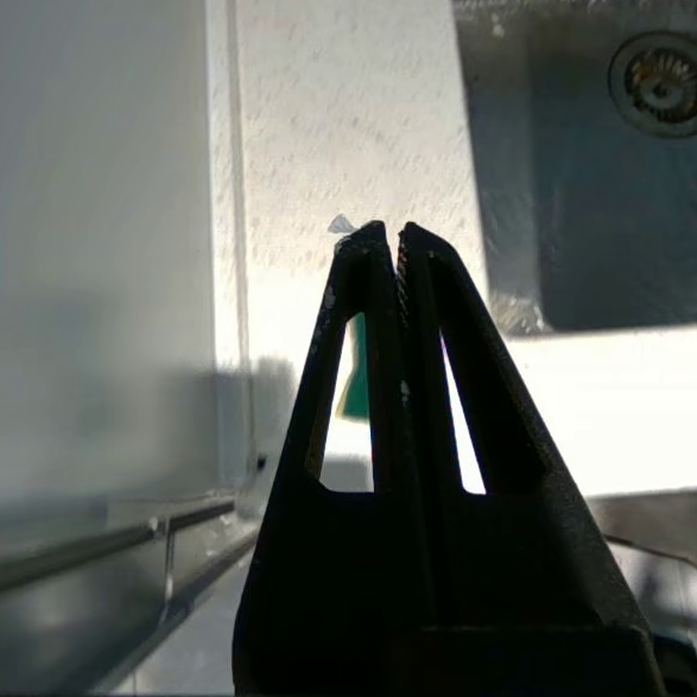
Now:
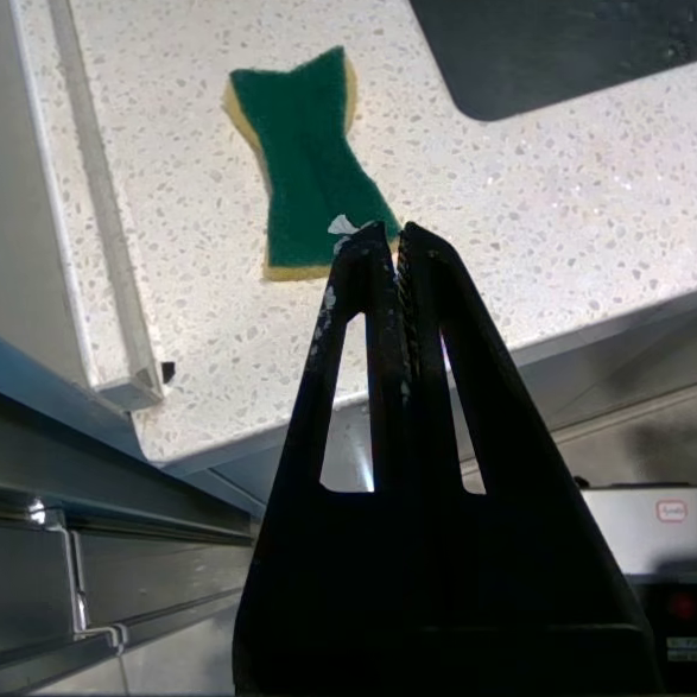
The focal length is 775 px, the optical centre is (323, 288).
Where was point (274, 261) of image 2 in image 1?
[343, 407]
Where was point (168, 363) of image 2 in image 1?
[261, 458]
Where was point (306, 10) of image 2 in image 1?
[406, 220]
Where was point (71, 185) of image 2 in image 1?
[228, 342]
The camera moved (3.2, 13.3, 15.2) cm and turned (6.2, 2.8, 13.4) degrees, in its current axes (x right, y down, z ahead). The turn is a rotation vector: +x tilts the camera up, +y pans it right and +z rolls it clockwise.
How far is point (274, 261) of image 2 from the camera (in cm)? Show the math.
Match in image 1: (343, 407)
Lens distortion: small
Without the rotation = (343, 407) rotated by (-6.2, -2.8, -13.4) degrees = (343, 490)
Parallax in y = 490 - 261 = 229 px
Pixels from centre = 490 - 288 = 202 px
Depth = (focal length · move down - pixels from centre · move ahead) / parallax = (775 · 13.3 - 202 · 15.2) / 229 = (10307.5 - 3070.4) / 229 = 7237.1 / 229 = 31.6 cm
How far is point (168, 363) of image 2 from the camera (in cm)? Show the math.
Match in image 1: (261, 458)
Lens distortion: small
Without the rotation = (261, 458) rotated by (-6.2, -2.8, -13.4) degrees = (273, 563)
Parallax in y = 563 - 363 = 200 px
Pixels from centre = 563 - 288 = 275 px
Depth = (focal length · move down - pixels from centre · move ahead) / parallax = (775 · 13.3 - 275 · 15.2) / 200 = (10307.5 - 4180) / 200 = 6127.5 / 200 = 30.6 cm
